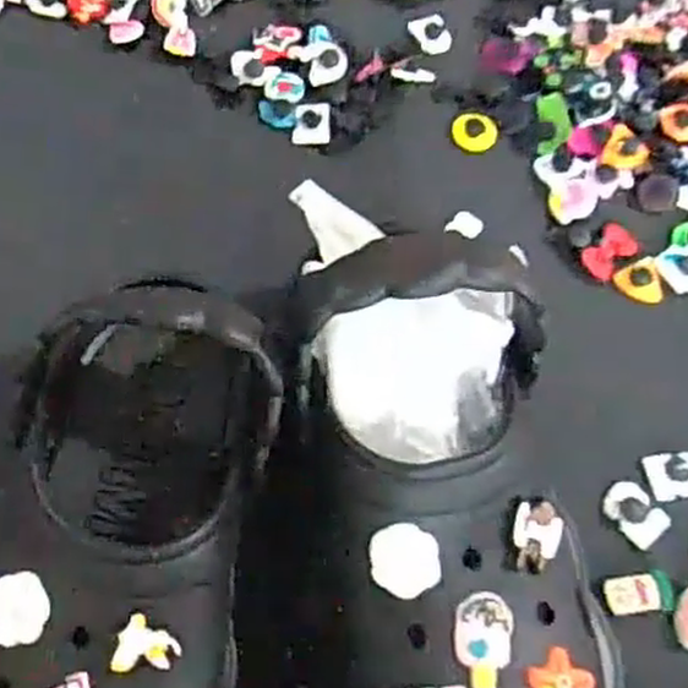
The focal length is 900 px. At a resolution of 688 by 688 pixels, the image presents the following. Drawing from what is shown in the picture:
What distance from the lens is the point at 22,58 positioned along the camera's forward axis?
1.641ft

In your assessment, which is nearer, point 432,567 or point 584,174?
point 432,567

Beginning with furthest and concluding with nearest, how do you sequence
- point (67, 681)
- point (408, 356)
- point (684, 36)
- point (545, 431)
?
point (684, 36) > point (545, 431) > point (408, 356) > point (67, 681)

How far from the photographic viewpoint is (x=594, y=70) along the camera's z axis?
1.714 feet

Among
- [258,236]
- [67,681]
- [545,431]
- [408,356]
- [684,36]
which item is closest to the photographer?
[67,681]

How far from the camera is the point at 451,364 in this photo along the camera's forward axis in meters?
0.34

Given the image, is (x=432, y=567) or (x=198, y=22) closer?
(x=432, y=567)

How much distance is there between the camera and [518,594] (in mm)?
324

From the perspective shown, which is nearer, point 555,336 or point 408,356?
point 408,356

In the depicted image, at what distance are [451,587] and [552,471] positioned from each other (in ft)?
0.42

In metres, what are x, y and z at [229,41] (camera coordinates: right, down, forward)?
(-0.066, -0.176, 0.506)

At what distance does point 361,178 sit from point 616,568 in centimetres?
22.3

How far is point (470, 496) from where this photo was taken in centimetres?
32.0

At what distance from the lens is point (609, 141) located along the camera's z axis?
0.50 meters

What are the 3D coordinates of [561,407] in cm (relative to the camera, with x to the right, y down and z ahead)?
(10.0, 2.8, 44.5)

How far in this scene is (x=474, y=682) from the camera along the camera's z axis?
31.4 centimetres

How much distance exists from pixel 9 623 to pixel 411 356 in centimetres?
16.8

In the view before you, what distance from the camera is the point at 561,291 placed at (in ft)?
1.54

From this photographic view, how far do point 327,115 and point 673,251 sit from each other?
193 mm

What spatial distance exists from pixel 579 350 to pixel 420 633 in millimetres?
192

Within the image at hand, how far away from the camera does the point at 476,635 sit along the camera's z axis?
31.7 cm

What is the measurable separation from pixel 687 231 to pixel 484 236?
0.10 metres

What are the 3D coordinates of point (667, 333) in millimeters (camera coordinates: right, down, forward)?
(158, -7, 471)
